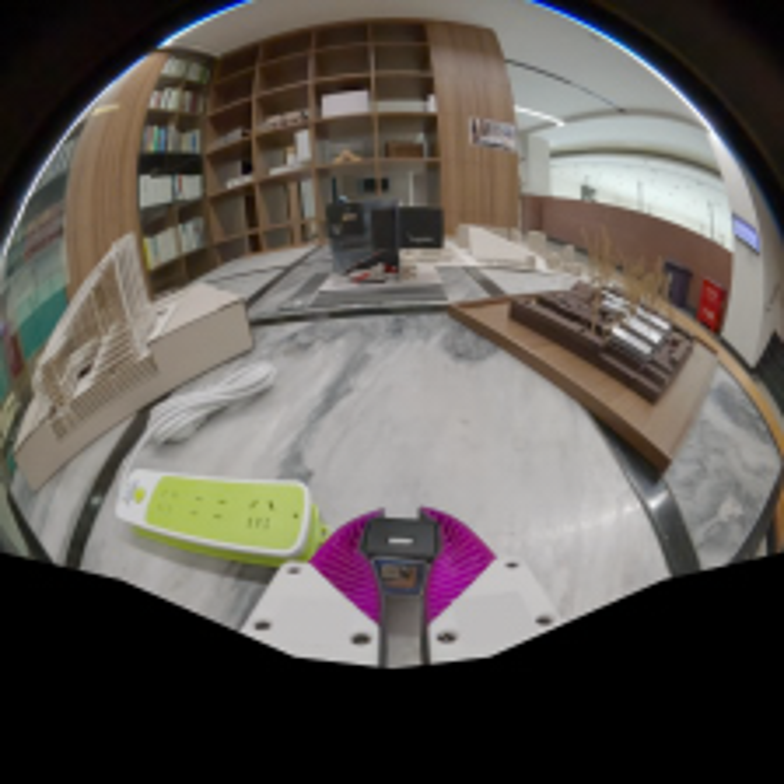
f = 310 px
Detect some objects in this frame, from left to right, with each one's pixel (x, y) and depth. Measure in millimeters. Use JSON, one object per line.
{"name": "white coiled cable", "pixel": [180, 418], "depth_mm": 278}
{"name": "green power strip", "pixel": [264, 523], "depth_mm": 177}
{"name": "brown architectural model", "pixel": [610, 330], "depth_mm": 378}

